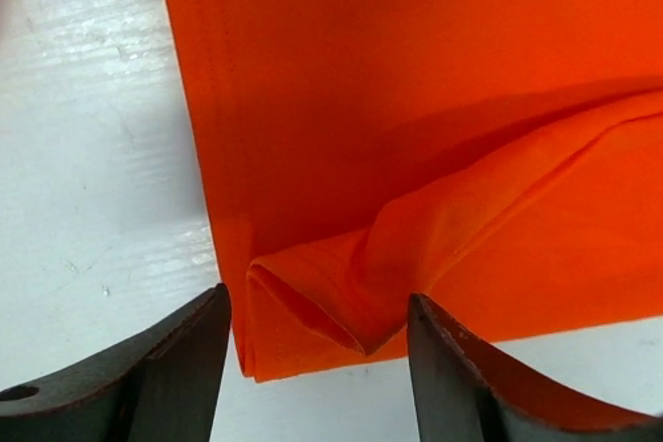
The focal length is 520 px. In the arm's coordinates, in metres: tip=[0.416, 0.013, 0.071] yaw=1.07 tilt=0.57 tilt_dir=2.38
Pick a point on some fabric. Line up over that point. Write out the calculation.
Fabric: pixel (500, 118)
Going straight down, the gripper lands at: (302, 246)
Error right in the picture ≈ 0.078 m
Error up in the picture ≈ 0.045 m
Picture right, in the arm's axes = (cos(yaw), sin(yaw)) = (cos(1.07), sin(1.07)) = (0.480, 0.877)
Picture up, in the arm's axes = (-sin(yaw), cos(yaw)) = (-0.877, 0.480)
Move = error right × picture right + error up × picture up = 0.078 × (0.480, 0.877) + 0.045 × (-0.877, 0.480) = (-0.002, 0.090) m
Target = tip + move = (0.416, 0.013) + (-0.002, 0.090) = (0.414, 0.103) m
Distance to move = √((-0.002)² + 0.090²) = 0.090 m
Lined up to begin with (within 0.02 m)? 0.090 ≥ 0.02, so no
